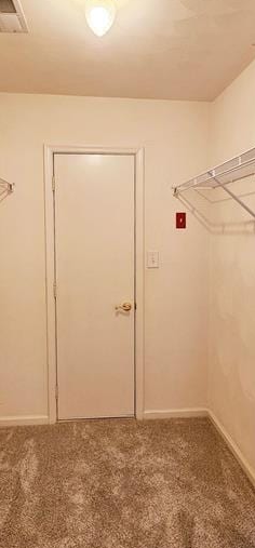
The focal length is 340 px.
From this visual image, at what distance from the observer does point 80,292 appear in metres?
2.64

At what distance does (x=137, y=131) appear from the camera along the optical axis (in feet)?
8.36

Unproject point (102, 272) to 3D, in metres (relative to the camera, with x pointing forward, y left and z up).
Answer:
(2.64, 0.20, 0.02)

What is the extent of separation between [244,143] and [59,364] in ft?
6.70

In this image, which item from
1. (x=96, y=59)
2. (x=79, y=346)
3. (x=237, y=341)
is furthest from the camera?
(x=79, y=346)

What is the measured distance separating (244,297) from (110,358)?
1153mm

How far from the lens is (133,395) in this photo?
2796 millimetres

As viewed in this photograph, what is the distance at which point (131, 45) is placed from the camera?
69.9 inches

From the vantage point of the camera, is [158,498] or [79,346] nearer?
[158,498]

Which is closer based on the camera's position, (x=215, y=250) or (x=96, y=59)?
(x=96, y=59)

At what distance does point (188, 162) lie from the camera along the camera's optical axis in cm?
263

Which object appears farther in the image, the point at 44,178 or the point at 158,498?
the point at 44,178

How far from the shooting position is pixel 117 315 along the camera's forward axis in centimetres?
269

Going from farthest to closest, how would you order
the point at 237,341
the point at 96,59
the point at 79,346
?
the point at 79,346
the point at 237,341
the point at 96,59

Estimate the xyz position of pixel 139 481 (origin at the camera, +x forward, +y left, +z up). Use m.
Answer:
(2.09, -0.07, -1.20)

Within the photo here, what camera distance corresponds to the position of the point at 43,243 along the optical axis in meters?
2.56

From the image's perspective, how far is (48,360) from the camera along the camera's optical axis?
2.66 meters

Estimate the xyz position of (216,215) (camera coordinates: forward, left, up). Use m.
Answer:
(2.56, -0.67, 0.45)

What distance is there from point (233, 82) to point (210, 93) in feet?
0.81

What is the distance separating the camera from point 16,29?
1606 mm

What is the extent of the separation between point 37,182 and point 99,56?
0.98m

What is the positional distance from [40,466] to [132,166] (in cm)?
212

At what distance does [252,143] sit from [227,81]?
0.57m
